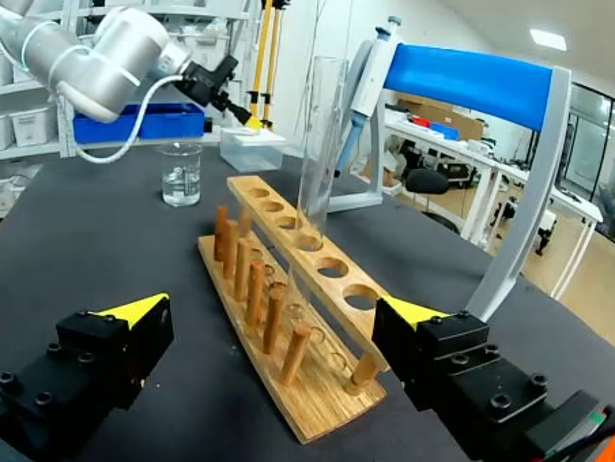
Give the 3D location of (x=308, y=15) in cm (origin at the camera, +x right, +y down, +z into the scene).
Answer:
(6.1, -194.4, 208.9)

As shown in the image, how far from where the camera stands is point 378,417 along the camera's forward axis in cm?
17.2

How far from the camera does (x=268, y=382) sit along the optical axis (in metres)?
0.178

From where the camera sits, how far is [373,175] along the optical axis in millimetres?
488

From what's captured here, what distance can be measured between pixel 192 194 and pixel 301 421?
1.132 feet

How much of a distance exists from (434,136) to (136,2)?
2075 mm

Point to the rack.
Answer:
[289, 330]

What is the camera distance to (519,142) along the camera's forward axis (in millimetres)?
4293

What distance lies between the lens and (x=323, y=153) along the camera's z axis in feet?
0.562

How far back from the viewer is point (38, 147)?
1.109m

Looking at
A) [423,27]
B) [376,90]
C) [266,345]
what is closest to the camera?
[266,345]

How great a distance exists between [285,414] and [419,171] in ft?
5.083

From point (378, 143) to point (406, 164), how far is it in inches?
112.46

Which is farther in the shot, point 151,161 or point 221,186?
point 151,161

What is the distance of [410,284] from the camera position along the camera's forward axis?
0.318 metres

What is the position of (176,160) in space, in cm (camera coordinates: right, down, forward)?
(-18.0, -9.6, 35.7)

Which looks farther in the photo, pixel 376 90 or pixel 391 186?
pixel 391 186

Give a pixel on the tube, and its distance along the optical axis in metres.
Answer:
[317, 146], 0.169 metres

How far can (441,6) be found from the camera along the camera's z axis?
2812 millimetres
